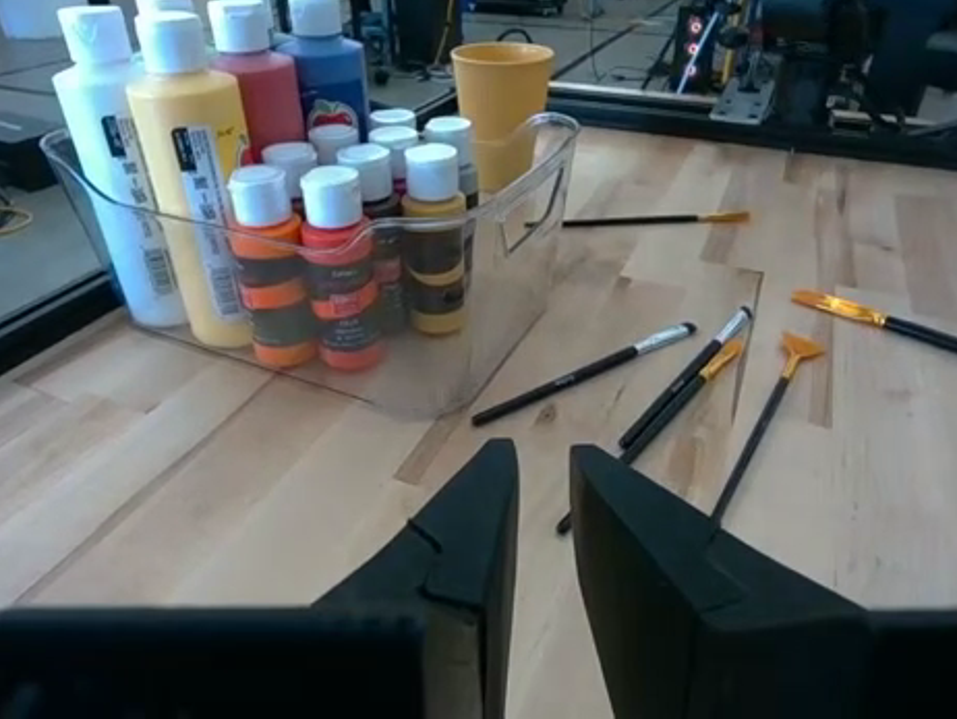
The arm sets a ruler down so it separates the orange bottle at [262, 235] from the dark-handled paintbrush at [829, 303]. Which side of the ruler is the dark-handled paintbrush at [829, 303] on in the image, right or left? right
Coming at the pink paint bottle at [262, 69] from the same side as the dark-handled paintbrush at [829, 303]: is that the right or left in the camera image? right
